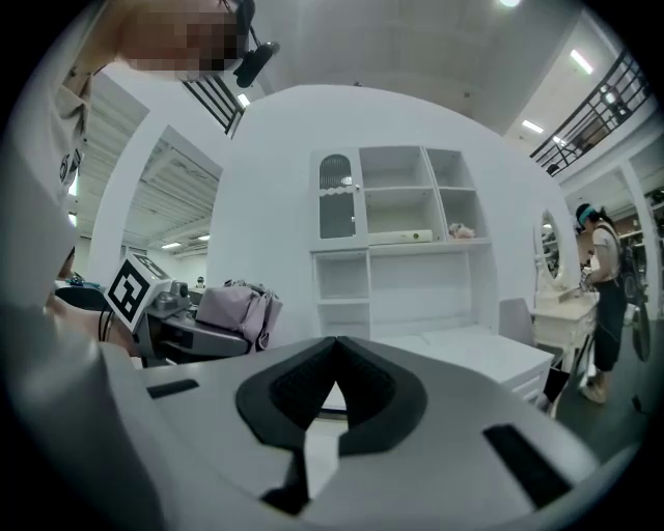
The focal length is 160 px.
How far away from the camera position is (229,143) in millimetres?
1436

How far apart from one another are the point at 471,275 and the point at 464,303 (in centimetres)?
18.5

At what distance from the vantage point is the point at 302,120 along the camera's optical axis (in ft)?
4.011

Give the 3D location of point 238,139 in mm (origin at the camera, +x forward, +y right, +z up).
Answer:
(1415, -1173, 1491)

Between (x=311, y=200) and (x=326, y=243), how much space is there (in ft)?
0.840

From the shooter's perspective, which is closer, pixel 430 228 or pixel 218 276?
pixel 430 228

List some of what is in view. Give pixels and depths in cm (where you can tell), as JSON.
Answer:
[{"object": "person", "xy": [602, 301]}, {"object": "umbrella", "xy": [236, 307], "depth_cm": 15.5}, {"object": "white shelf cabinet", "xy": [395, 248], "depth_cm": 74.2}]

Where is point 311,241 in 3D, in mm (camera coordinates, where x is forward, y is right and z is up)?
(770, -118, 109)

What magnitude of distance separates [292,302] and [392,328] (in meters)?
0.670

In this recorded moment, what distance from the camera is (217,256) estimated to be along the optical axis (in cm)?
121.3

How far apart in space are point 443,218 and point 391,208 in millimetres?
350

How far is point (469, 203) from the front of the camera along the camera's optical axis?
720 millimetres

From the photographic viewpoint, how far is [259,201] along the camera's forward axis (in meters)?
1.174

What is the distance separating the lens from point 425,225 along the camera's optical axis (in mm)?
849

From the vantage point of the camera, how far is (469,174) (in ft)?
2.237

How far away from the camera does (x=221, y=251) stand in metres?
1.208

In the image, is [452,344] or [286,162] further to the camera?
[286,162]

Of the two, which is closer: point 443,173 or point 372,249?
point 372,249
